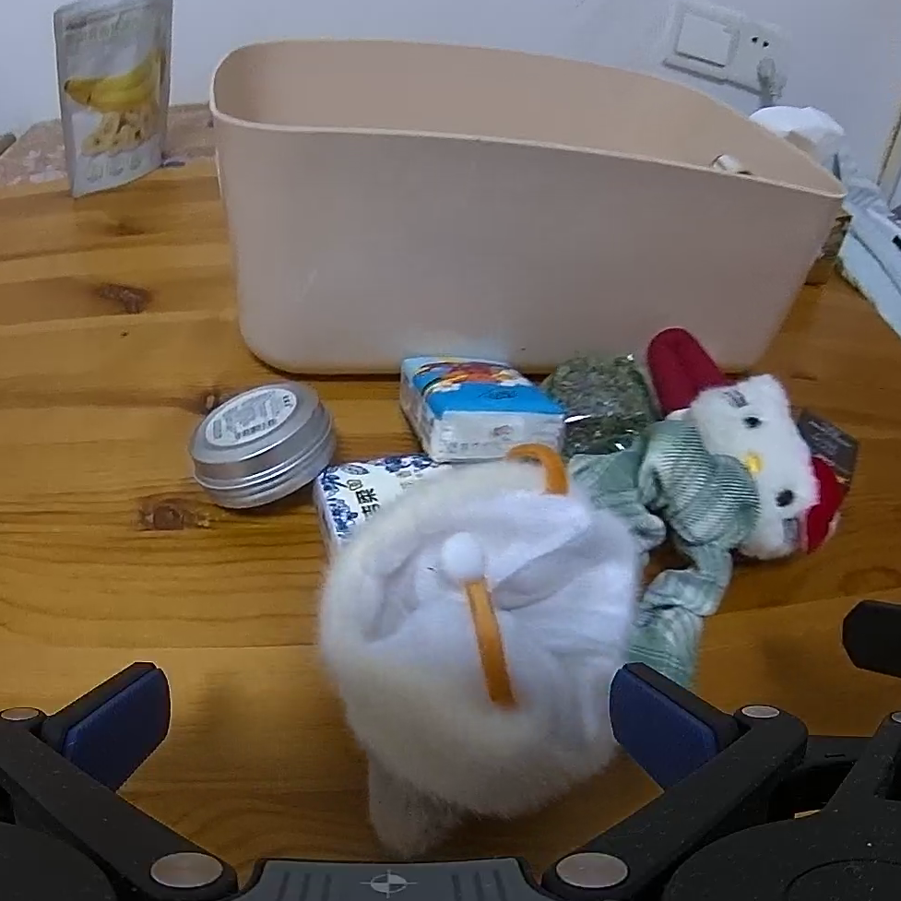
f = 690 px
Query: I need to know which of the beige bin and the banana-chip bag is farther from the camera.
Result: The banana-chip bag
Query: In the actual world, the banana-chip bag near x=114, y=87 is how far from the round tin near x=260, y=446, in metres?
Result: 0.353 m
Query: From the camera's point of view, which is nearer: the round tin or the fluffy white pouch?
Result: The fluffy white pouch
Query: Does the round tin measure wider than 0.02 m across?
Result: Yes
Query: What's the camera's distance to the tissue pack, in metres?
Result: 0.229 m
